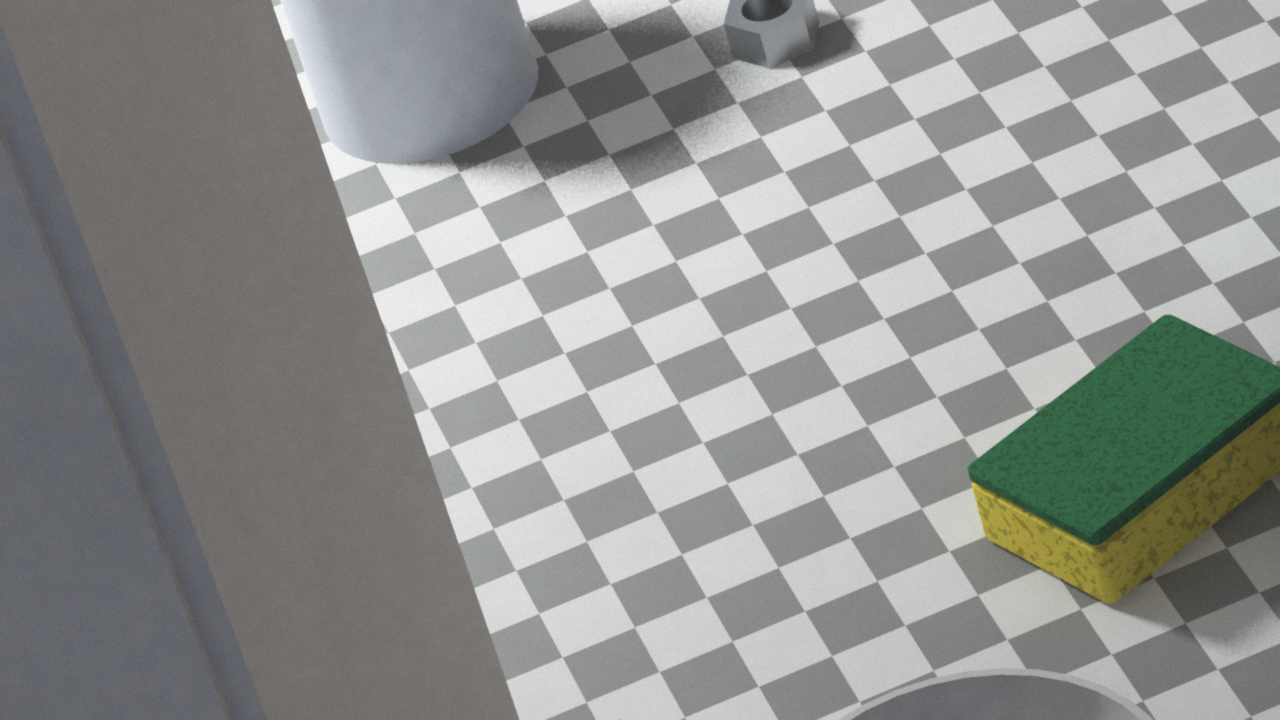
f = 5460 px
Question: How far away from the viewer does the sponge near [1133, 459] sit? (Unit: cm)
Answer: approx. 182 cm

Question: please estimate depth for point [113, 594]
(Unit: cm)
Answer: approx. 129 cm

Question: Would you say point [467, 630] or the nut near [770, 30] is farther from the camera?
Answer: the nut near [770, 30]

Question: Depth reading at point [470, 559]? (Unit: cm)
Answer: approx. 192 cm

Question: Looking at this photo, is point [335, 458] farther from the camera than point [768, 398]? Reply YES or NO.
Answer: NO

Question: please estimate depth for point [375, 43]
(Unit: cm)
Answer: approx. 209 cm

